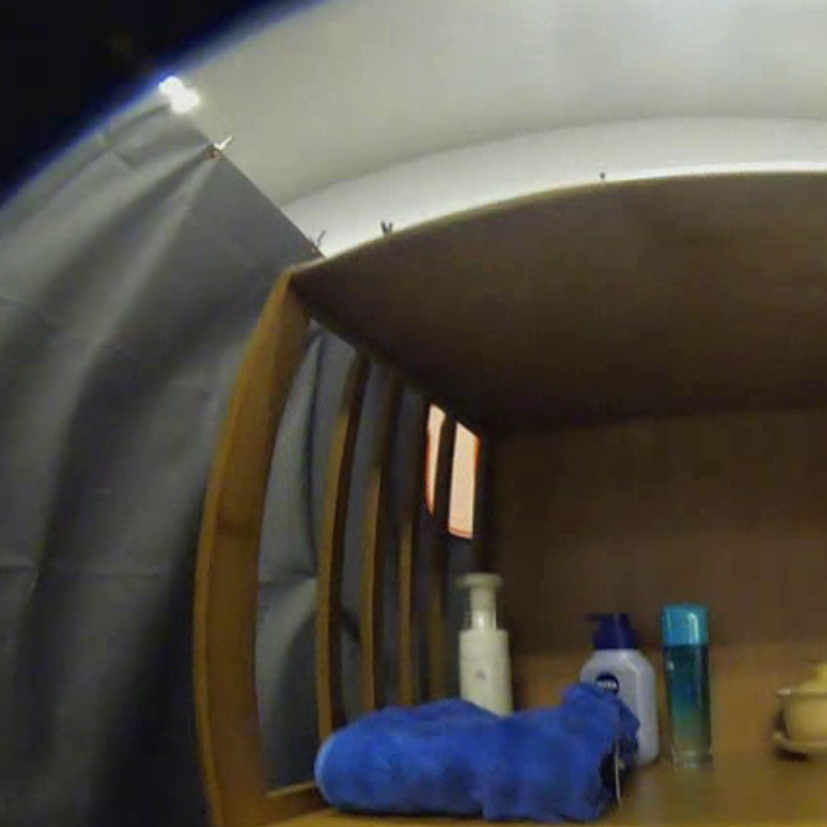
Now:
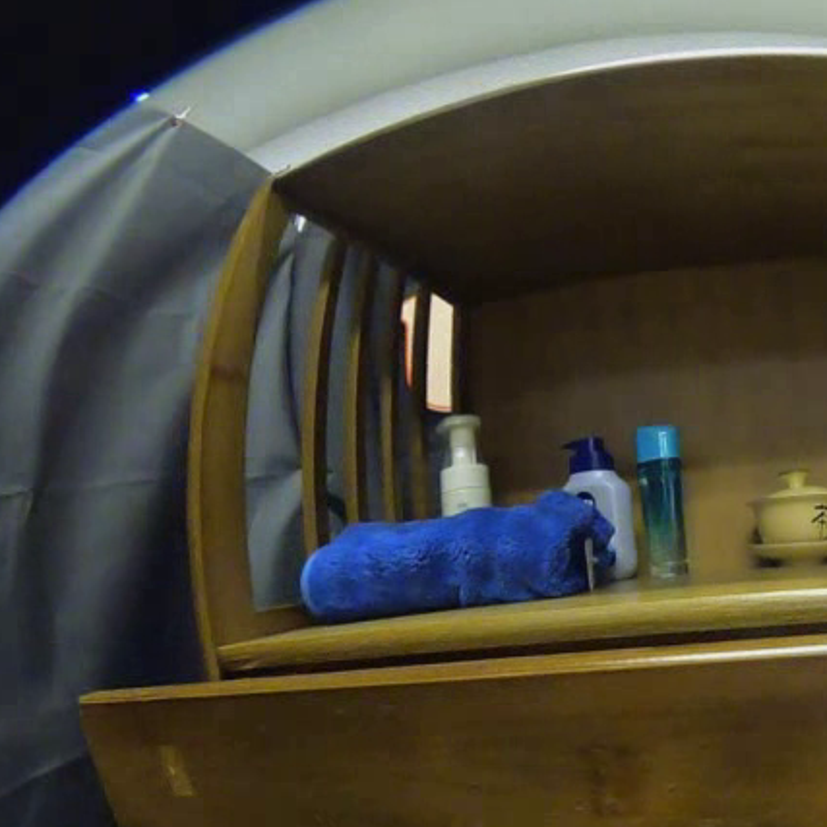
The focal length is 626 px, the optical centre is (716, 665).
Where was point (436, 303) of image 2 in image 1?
[461, 432]
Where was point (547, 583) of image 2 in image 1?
[576, 809]
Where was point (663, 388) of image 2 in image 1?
[692, 548]
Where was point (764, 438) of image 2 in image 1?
[792, 612]
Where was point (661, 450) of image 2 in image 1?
[690, 634]
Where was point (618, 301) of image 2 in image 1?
[649, 447]
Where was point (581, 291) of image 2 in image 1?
[611, 433]
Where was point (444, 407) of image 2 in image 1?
[466, 538]
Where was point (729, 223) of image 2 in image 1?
[772, 372]
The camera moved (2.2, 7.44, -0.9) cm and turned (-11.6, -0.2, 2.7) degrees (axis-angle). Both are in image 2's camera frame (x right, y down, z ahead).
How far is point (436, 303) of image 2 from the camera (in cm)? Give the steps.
In image 1: (461, 432)
Lens distortion: too large to triangulate
Estimated depth ≈ 47.1 cm
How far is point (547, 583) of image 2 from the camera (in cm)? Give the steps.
In image 1: (576, 809)
Lens distortion: too large to triangulate
Estimated depth ≈ 33.8 cm
